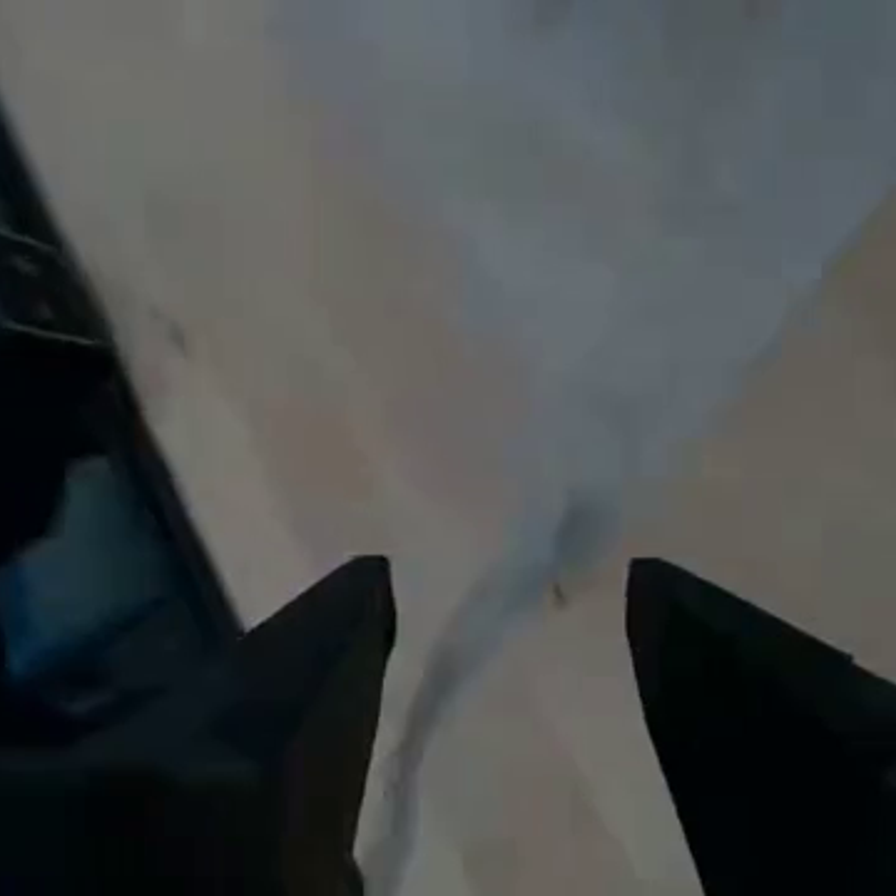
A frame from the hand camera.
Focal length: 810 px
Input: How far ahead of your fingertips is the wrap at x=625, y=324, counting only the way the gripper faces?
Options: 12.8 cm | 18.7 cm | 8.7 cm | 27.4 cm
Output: 12.8 cm
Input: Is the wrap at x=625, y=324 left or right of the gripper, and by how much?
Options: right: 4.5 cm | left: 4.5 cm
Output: right: 4.5 cm
